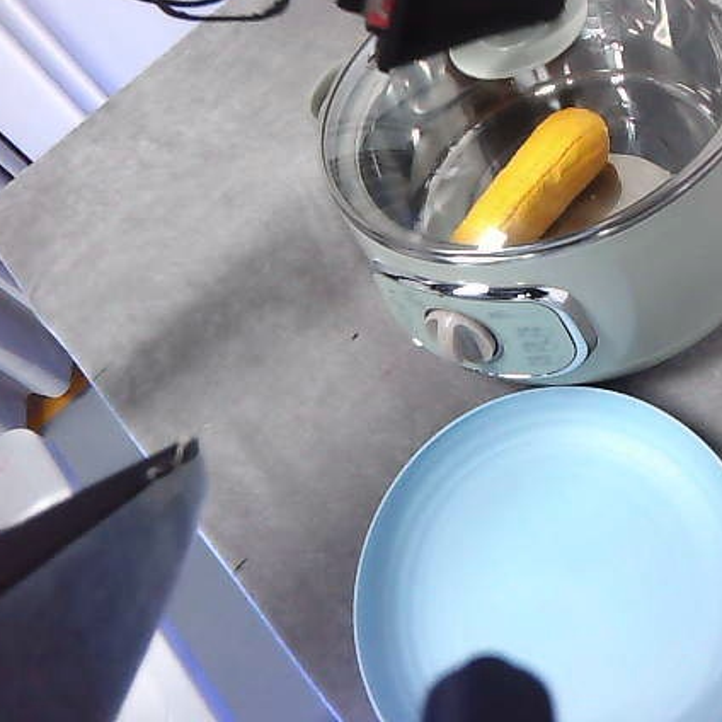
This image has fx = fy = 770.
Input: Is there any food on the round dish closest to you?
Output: No, none is visible.
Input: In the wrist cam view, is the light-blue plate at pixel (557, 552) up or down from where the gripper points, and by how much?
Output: 0.184 m down
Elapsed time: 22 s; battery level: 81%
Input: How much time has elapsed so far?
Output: 22 seconds have elapsed.
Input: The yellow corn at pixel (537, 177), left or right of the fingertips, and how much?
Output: 0.035 m to the right
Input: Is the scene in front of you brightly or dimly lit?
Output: Brightly lit.
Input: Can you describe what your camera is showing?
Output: A pale green cooking pot with a long yellow food item inside sits on a grey surface beside a light-blue plate, with dark gripper parts at the edges of the view.
